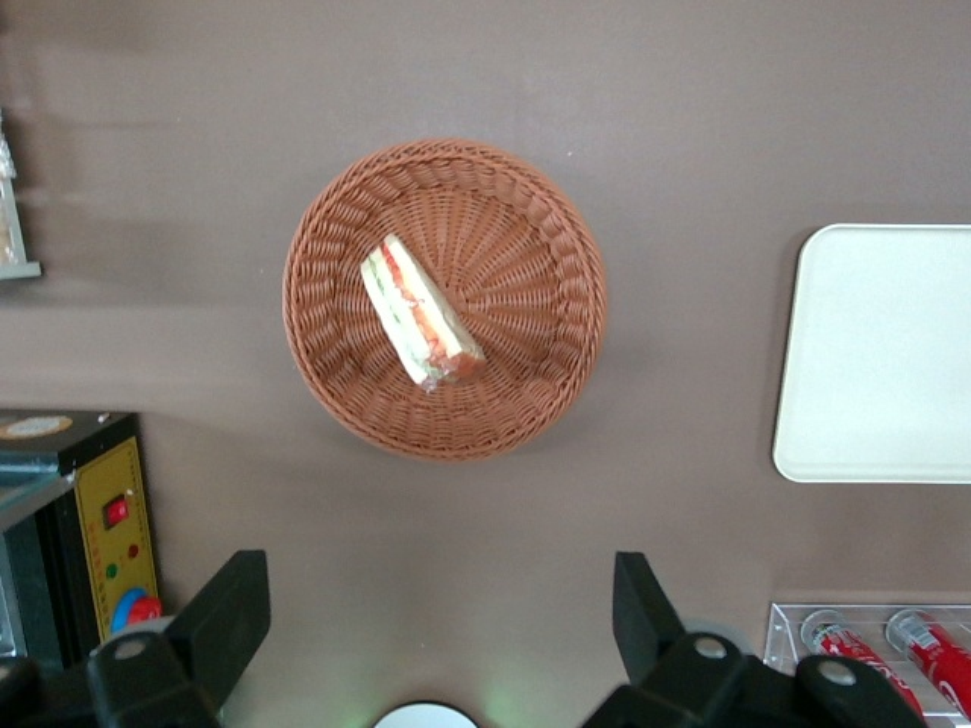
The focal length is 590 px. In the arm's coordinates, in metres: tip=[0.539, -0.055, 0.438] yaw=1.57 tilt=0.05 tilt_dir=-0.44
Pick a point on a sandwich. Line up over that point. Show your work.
Sandwich: at (421, 314)
Going straight down, the gripper lands at: (484, 331)
Error right in the picture ≈ -0.051 m
Error up in the picture ≈ 0.028 m
Picture right, in the arm's axes = (cos(yaw), sin(yaw)) = (cos(1.57), sin(1.57)) = (0.001, 1.000)
Picture up, in the arm's axes = (-sin(yaw), cos(yaw)) = (-1.000, 0.001)
Move = error right × picture right + error up × picture up = -0.051 × (0.001, 1.000) + 0.028 × (-1.000, 0.001) = (-0.028, -0.051) m
Goal = tip + move = (0.539, -0.055) + (-0.028, -0.051) = (0.511, -0.106) m
Length of the move = √((-0.028)² + (-0.051)²) = 0.058 m
Already lined up (within 0.02 m)? 0.058 ≥ 0.02, so no
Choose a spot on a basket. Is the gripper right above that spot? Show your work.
Basket: at (560, 244)
Going straight down, the gripper lands at: (484, 331)
Error right in the picture ≈ 0.071 m
Error up in the picture ≈ 0.084 m
Picture right, in the arm's axes = (cos(yaw), sin(yaw)) = (cos(1.57), sin(1.57)) = (0.001, 1.000)
Picture up, in the arm's axes = (-sin(yaw), cos(yaw)) = (-1.000, 0.001)
Move = error right × picture right + error up × picture up = 0.071 × (0.001, 1.000) + 0.084 × (-1.000, 0.001) = (-0.084, 0.071) m
Goal = tip + move = (0.539, -0.055) + (-0.084, 0.071) = (0.455, 0.016) m
Length of the move = √((-0.084)² + 0.071²) = 0.110 m
Lined up (within 0.02 m)? 0.110 ≥ 0.02, so no
